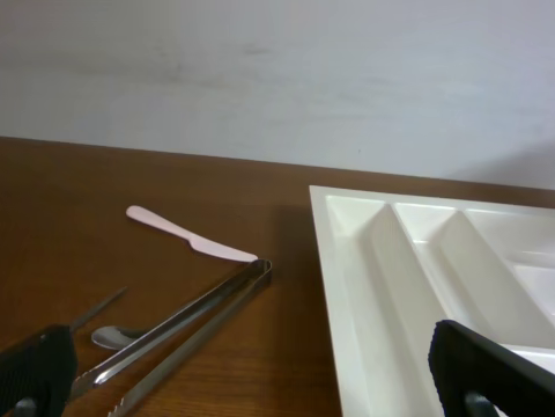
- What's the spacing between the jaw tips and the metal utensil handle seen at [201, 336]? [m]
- 0.221 m from the fingertips.
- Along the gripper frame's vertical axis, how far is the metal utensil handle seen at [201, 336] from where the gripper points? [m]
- Go 0.152 m down.
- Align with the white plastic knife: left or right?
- I'd say left.
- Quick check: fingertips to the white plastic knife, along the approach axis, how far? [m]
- That'd be 0.277 m.
